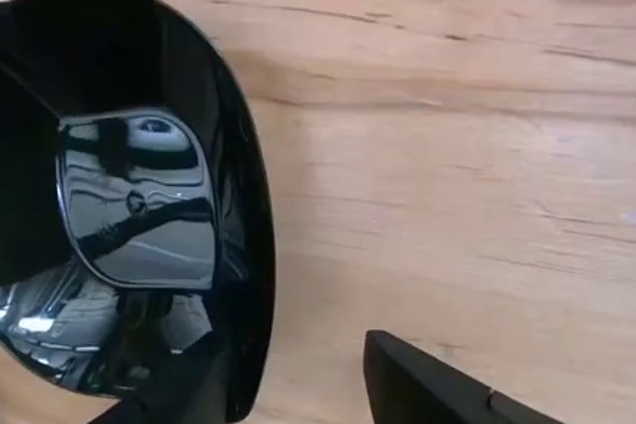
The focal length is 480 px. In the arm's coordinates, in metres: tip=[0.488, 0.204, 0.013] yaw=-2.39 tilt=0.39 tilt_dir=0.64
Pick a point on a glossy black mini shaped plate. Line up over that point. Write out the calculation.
Glossy black mini shaped plate: at (95, 149)
Spot straight below the gripper: (317, 325)
Error right in the picture ≈ -0.052 m
Error up in the picture ≈ 0.041 m
Picture right, in the arm's axes = (cos(yaw), sin(yaw)) = (cos(-2.39), sin(-2.39)) = (-0.731, -0.683)
Picture up, in the arm's axes = (-sin(yaw), cos(yaw)) = (0.683, -0.731)
Move = error right · picture right + error up · picture up = -0.052 · (-0.731, -0.683) + 0.041 · (0.683, -0.731) = (0.066, 0.006) m
Goal = tip + move = (0.488, 0.204) + (0.066, 0.006) = (0.554, 0.210) m
Distance to move = √(0.066² + 0.006²) = 0.066 m
Lined up already (within 0.02 m)? 0.066 ≥ 0.02, so no
